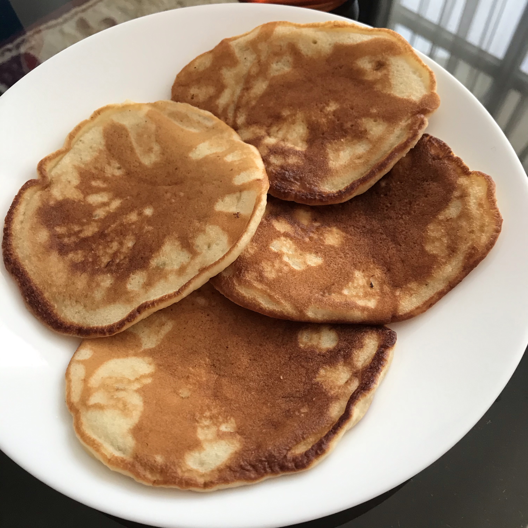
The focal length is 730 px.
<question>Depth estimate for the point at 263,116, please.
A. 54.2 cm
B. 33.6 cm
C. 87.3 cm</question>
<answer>B.</answer>
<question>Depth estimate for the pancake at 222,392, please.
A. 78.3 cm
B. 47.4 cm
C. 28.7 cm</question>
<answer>C.</answer>
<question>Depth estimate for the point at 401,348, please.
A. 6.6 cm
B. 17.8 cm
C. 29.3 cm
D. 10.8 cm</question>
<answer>C.</answer>
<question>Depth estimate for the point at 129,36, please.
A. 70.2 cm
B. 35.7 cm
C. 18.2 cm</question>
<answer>B.</answer>
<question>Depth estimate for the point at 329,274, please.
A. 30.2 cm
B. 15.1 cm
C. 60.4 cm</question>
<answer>A.</answer>
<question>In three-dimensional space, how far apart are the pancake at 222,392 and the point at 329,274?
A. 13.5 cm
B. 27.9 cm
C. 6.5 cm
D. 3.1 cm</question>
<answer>C.</answer>
